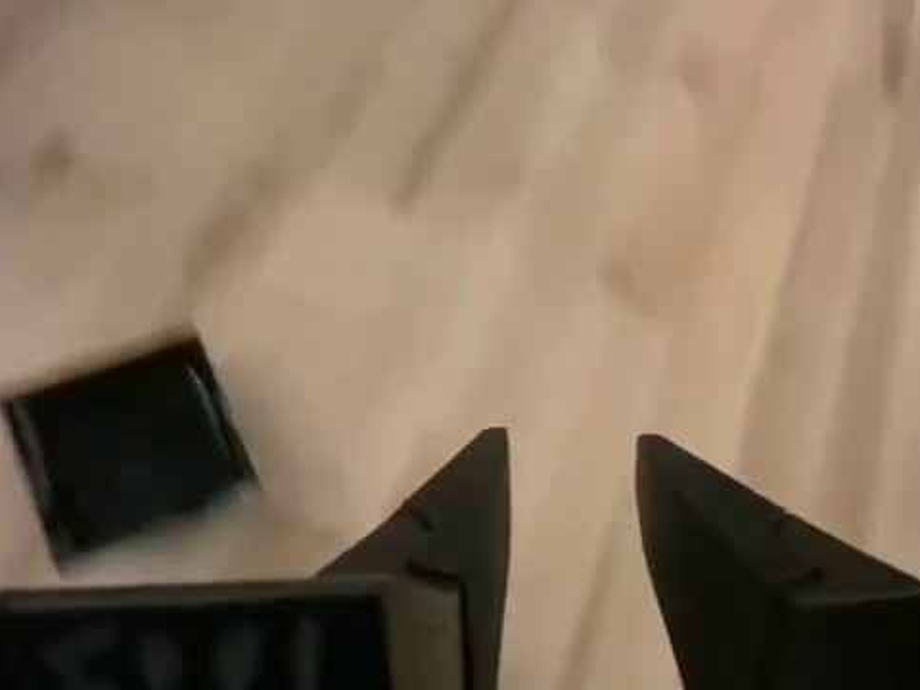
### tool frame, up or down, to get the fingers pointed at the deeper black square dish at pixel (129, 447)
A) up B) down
B

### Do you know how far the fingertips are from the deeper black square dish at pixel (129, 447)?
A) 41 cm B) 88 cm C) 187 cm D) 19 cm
D

